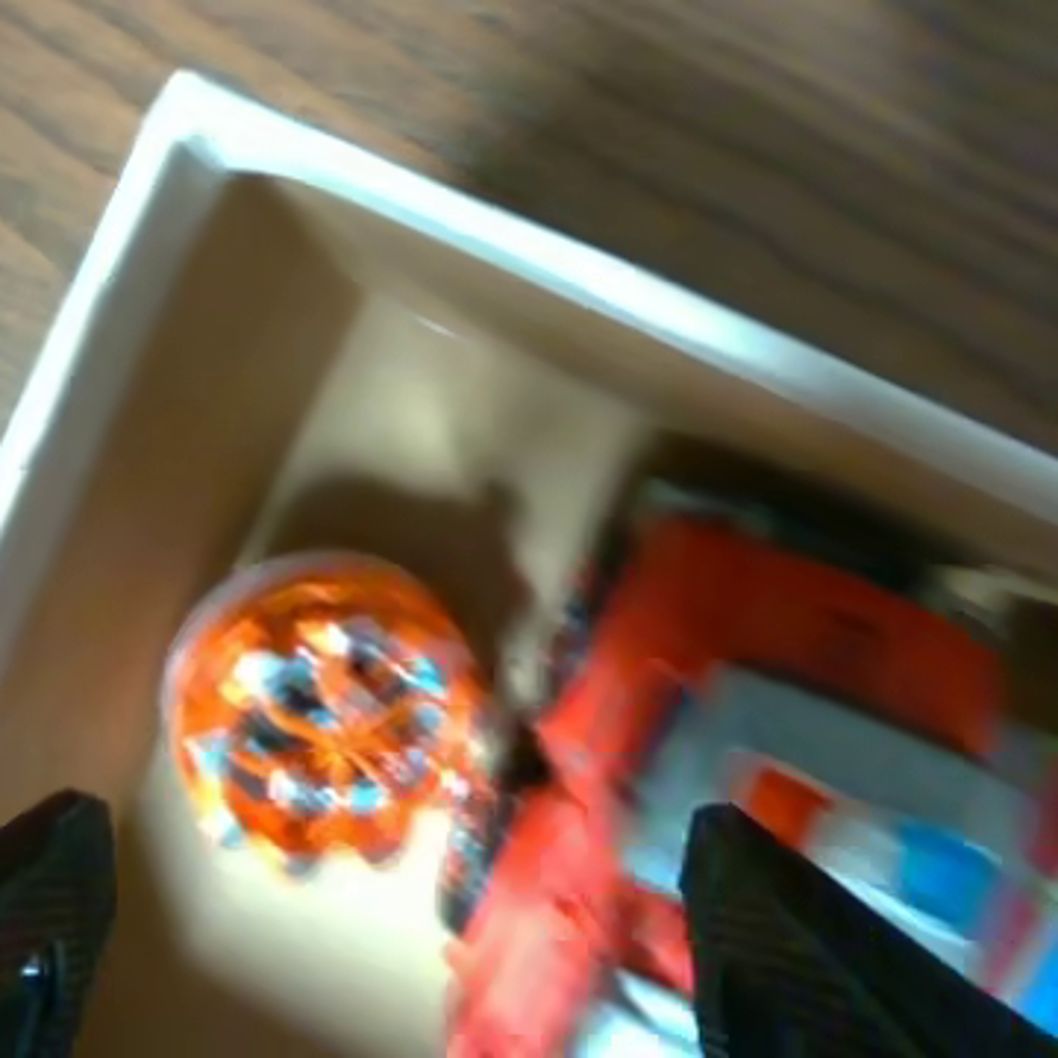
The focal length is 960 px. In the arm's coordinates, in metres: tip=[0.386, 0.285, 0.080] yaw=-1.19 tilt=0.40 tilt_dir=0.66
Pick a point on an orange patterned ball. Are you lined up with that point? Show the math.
Orange patterned ball: at (327, 706)
Where the gripper would land: (436, 720)
Gap right in the image ≈ -0.017 m
Gap up in the image ≈ 0.003 m
Image right, in the arm's axes = (cos(yaw), sin(yaw)) = (cos(-1.19), sin(-1.19)) = (0.372, -0.928)
Image up, in the arm's axes = (-sin(yaw), cos(yaw)) = (0.928, 0.372)
Move = gap right * image right + gap up * image up = -0.017 * (0.372, -0.928) + 0.003 * (0.928, 0.372) = (-0.004, 0.017) m
Target = tip + move = (0.386, 0.285) + (-0.004, 0.017) = (0.382, 0.302) m
Distance to move = sqrt((-0.004)^2 + 0.017^2) = 0.017 m
Lined up (within 0.02 m)? 0.017 < 0.02, so yes
